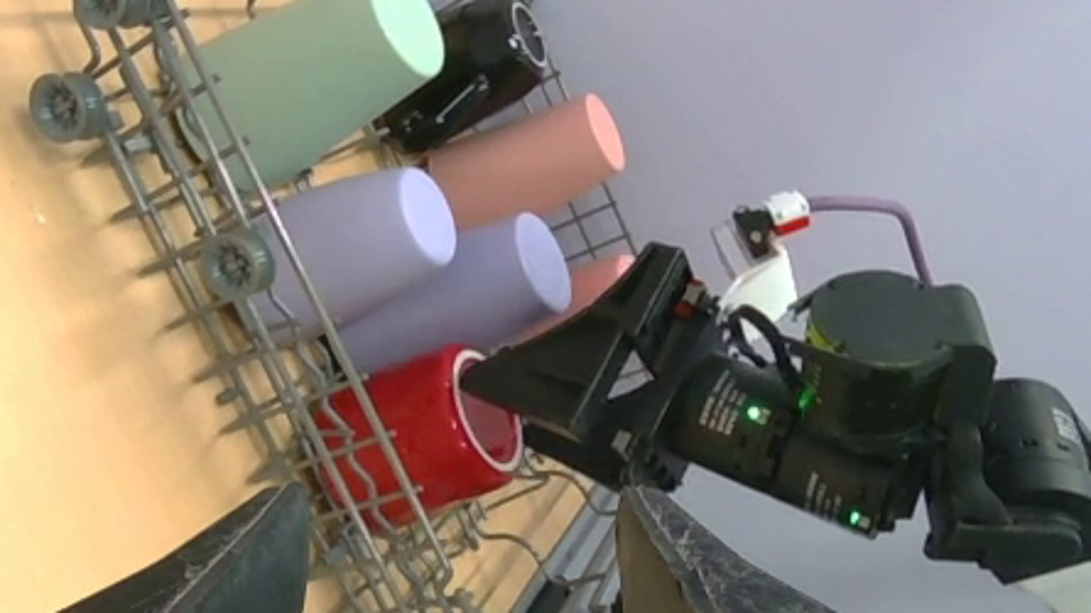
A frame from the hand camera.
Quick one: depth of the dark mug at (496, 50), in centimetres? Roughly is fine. About 64 centimetres.
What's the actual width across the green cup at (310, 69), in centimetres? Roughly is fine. The green cup at (310, 69): about 7 centimetres.
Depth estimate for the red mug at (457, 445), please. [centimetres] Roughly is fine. Somewhere near 49 centimetres.
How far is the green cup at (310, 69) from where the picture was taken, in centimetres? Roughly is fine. 47 centimetres, roughly.
